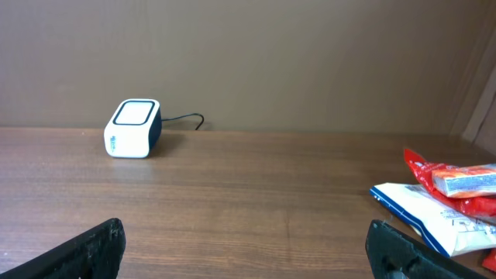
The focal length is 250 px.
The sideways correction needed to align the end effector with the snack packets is 25.8 cm to the right.
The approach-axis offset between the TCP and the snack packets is 18.5 cm.
